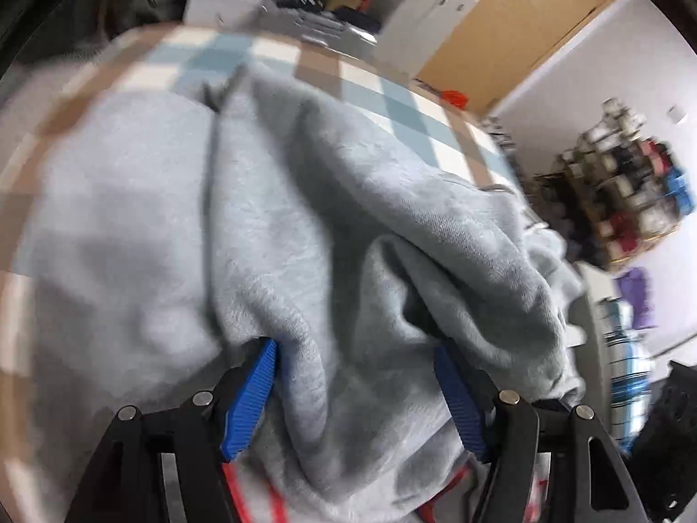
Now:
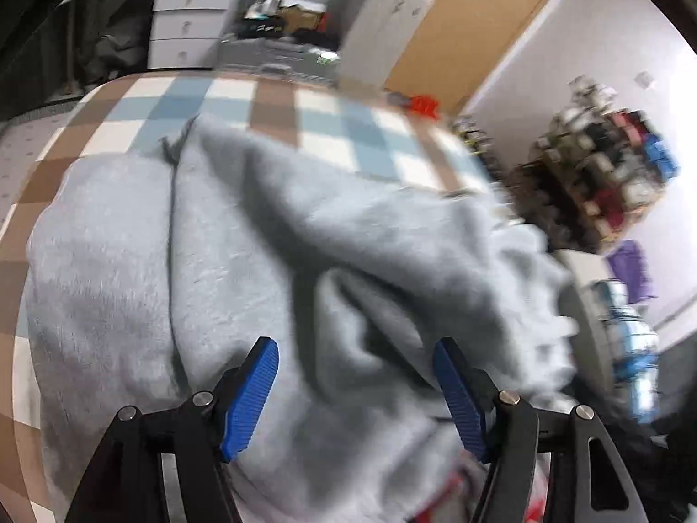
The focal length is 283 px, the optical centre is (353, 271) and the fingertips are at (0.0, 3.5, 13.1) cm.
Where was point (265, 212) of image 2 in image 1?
[314, 168]
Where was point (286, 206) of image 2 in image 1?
[342, 163]
